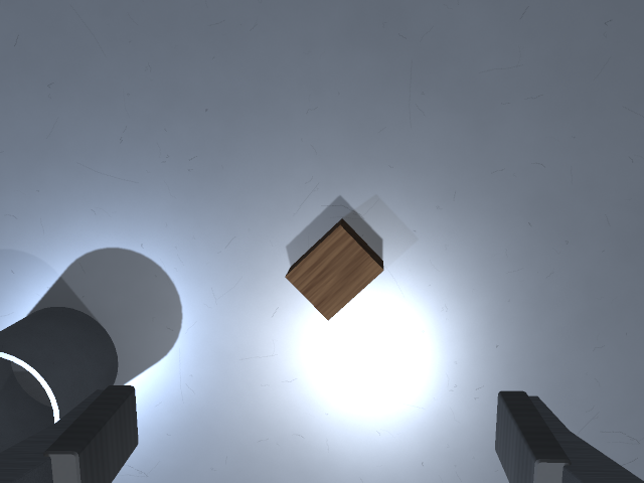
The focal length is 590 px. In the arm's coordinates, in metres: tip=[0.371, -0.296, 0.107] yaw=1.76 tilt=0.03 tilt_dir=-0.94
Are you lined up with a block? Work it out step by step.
Block: at (335, 270)
Where the gripper would land: (345, 253)
Offset right in the image: about -0.006 m
Offset up in the image: about -0.011 m
Image right, in the arm's axes = (cos(yaw), sin(yaw)) = (cos(1.76), sin(1.76)) = (-0.188, 0.982)
Image up, in the arm's axes = (-sin(yaw), cos(yaw)) = (-0.982, -0.188)
Move = offset right * image right + offset up * image up = -0.006 * (-0.188, 0.982) + (-0.011) * (-0.982, -0.188) = (0.012, -0.004) m
New position = tip + move = (0.371, -0.296) + (0.012, -0.004) = (0.383, -0.300) m
Distance to move = sqrt(0.012^2 + (-0.004)^2) = 0.013 m
Lined up (within 0.02 m)? 0.013 < 0.02, so yes
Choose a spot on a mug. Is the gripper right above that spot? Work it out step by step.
Mug: at (9, 395)
Where the gripper would land: (345, 253)
Offset right in the image: about -0.220 m
Offset up in the image: about -0.102 m
Image right, in the arm's axes = (cos(yaw), sin(yaw)) = (cos(1.76), sin(1.76)) = (-0.188, 0.982)
Image up, in the arm's axes = (-sin(yaw), cos(yaw)) = (-0.982, -0.188)
Move = offset right * image right + offset up * image up = -0.220 * (-0.188, 0.982) + (-0.102) * (-0.982, -0.188) = (0.142, -0.197) m
New position = tip + move = (0.371, -0.296) + (0.142, -0.197) = (0.513, -0.493) m
Distance to move = sqrt(0.142^2 + (-0.197)^2) = 0.243 m
Lined up (within 0.02 m)? 0.243 >= 0.02, so no
